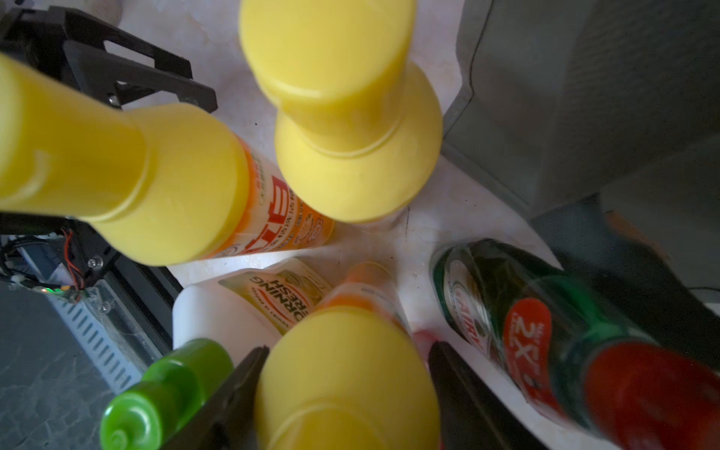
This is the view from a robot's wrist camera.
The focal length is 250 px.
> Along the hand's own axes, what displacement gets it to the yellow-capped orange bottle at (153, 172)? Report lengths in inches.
Left 2.2 inches, up 2.6 inches and forward 0.2 inches
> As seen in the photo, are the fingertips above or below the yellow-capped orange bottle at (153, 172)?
Below
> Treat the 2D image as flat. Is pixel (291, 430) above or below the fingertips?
Below
